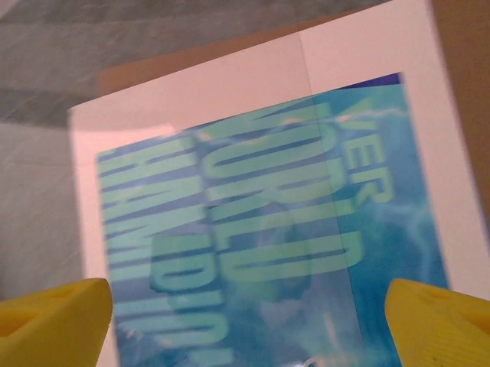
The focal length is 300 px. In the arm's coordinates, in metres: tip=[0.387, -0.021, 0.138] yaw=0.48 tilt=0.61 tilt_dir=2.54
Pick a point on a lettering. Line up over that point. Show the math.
Lettering: pixel (287, 269)
Where the gripper would land: (304, 243)
Error right in the picture ≈ -0.013 m
Error up in the picture ≈ -0.018 m
Picture right, in the arm's axes = (cos(yaw), sin(yaw)) = (cos(0.48), sin(0.48)) = (0.887, 0.462)
Picture up, in the arm's axes = (-sin(yaw), cos(yaw)) = (-0.462, 0.887)
Move = error right × picture right + error up × picture up = -0.013 × (0.887, 0.462) + (-0.018) × (-0.462, 0.887) = (-0.003, -0.022) m
New position = tip + move = (0.387, -0.021) + (-0.003, -0.022) = (0.384, -0.043) m
Distance to move = √((-0.003)² + (-0.022)²) = 0.022 m
Lined up to begin with (within 0.02 m)? 0.022 ≥ 0.02, so no
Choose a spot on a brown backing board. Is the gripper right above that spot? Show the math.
Brown backing board: pixel (222, 50)
Where the gripper would land: (304, 243)
Error right in the picture ≈ -0.063 m
Error up in the picture ≈ 0.152 m
Picture right, in the arm's axes = (cos(yaw), sin(yaw)) = (cos(0.48), sin(0.48)) = (0.887, 0.462)
Picture up, in the arm's axes = (-sin(yaw), cos(yaw)) = (-0.462, 0.887)
Move = error right × picture right + error up × picture up = -0.063 × (0.887, 0.462) + 0.152 × (-0.462, 0.887) = (-0.126, 0.106) m
New position = tip + move = (0.387, -0.021) + (-0.126, 0.106) = (0.261, 0.085) m
Distance to move = √((-0.126)² + 0.106²) = 0.165 m
Lined up (within 0.02 m)? 0.165 ≥ 0.02, so no
